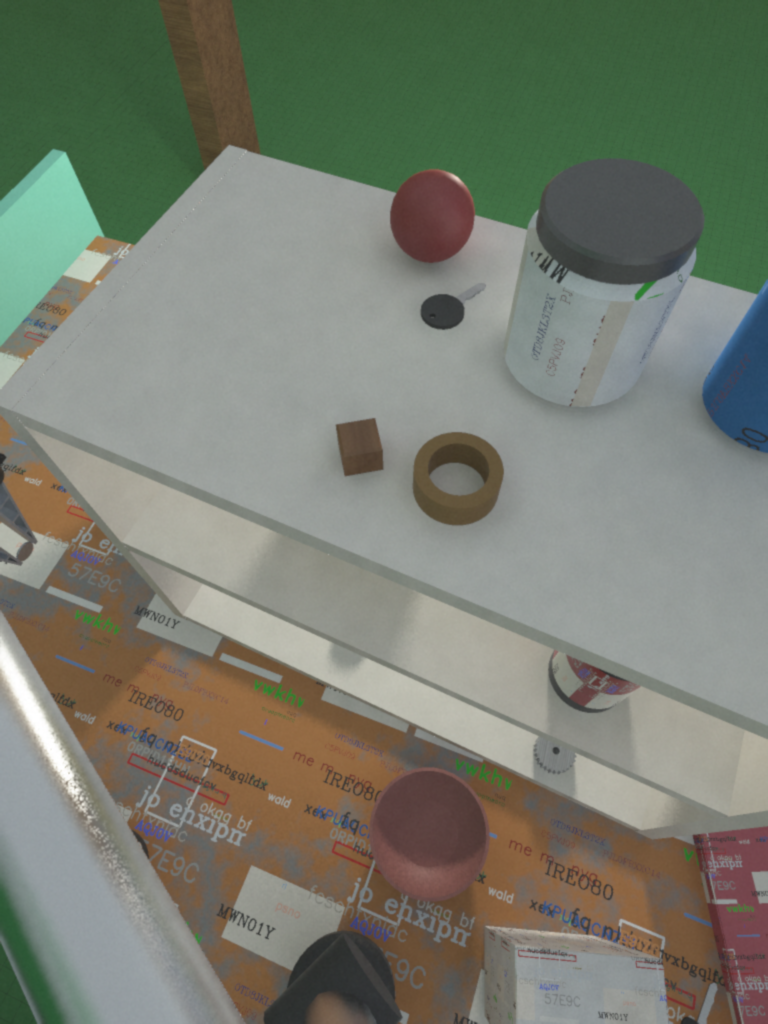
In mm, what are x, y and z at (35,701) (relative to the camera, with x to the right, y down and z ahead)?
(-145, 79, 272)

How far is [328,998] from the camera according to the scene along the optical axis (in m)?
0.44

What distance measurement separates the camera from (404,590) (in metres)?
0.52

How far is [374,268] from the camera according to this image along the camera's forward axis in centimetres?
43.9

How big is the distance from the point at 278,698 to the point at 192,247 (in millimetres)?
435

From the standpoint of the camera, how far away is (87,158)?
7.655ft

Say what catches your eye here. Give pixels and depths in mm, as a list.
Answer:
- cube (360, 446): 344 mm
- ball (432, 216): 397 mm

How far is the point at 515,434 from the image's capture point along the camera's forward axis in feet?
1.22

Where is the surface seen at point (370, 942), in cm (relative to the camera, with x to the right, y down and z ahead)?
(-1.1, 36.2, 54.8)

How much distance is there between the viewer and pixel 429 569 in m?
0.33

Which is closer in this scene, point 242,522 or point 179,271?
point 179,271

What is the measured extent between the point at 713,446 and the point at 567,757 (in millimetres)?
363

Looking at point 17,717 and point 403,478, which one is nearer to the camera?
point 17,717

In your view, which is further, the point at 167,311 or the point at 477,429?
the point at 167,311

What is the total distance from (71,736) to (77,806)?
1.43 inches

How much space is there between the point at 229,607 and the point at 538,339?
18.74 inches

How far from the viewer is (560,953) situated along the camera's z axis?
16.69 inches

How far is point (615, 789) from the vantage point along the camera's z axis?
0.61 m
